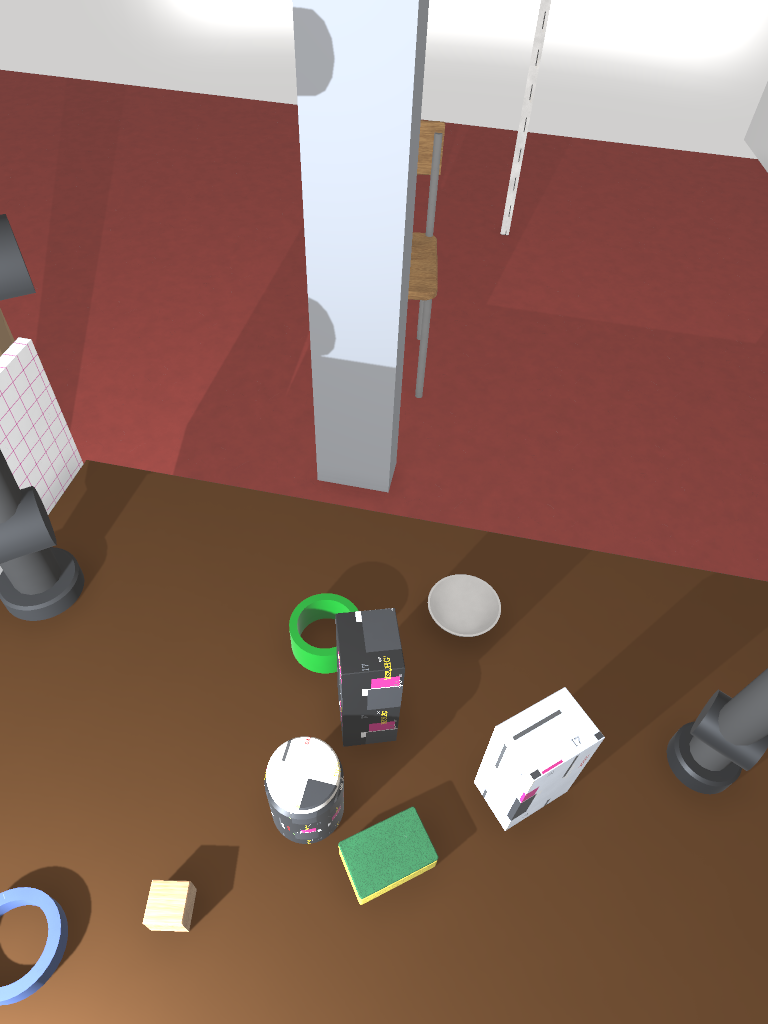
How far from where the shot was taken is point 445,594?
1008 millimetres

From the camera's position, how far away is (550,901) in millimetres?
760

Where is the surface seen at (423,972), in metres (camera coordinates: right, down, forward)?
(0.041, 0.477, 0.713)

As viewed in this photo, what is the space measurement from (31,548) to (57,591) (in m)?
0.099

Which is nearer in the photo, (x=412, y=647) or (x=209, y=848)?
(x=209, y=848)

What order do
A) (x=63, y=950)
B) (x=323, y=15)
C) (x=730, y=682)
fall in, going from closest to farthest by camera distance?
(x=63, y=950)
(x=730, y=682)
(x=323, y=15)

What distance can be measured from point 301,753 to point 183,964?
24.0cm

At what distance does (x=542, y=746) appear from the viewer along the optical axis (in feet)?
2.308

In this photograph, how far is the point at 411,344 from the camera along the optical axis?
2.902 metres

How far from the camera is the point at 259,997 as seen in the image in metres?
0.694

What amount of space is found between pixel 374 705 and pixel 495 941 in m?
0.275

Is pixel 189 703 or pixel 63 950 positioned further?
pixel 189 703

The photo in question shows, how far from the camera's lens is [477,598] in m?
1.008

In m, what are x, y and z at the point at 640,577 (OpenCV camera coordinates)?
(0.393, 0.100, 1.053)

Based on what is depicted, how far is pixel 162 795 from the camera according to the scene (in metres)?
0.818

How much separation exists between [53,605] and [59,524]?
17.6 centimetres

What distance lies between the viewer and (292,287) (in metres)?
3.152
